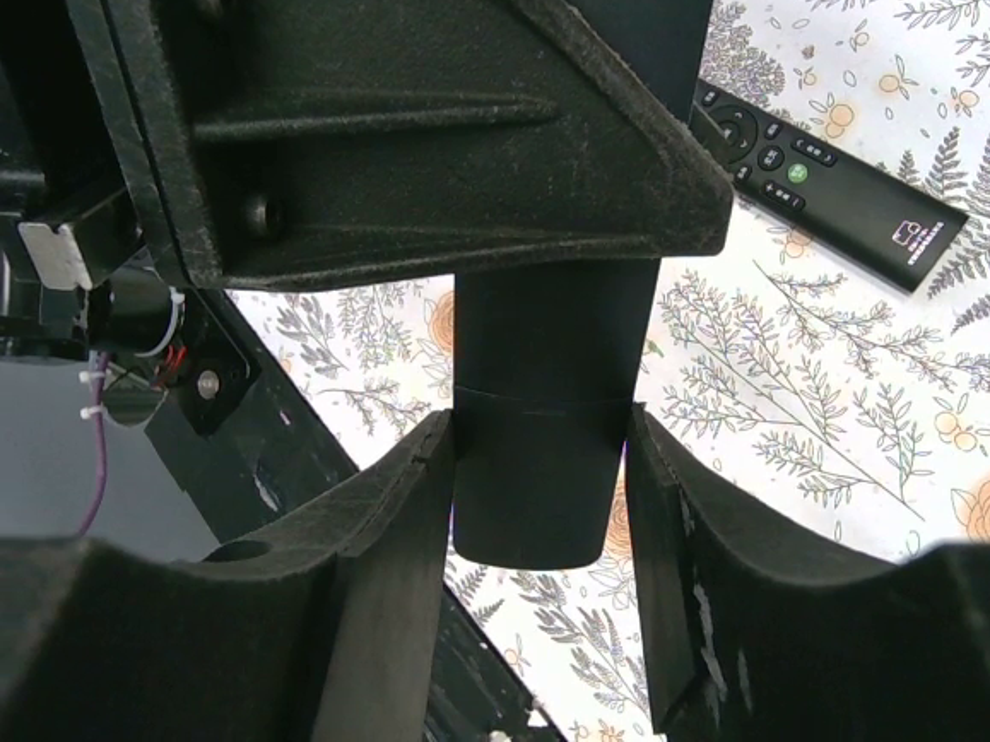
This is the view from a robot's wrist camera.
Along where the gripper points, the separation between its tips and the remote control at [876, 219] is 6 in.
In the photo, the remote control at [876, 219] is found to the right of the gripper.
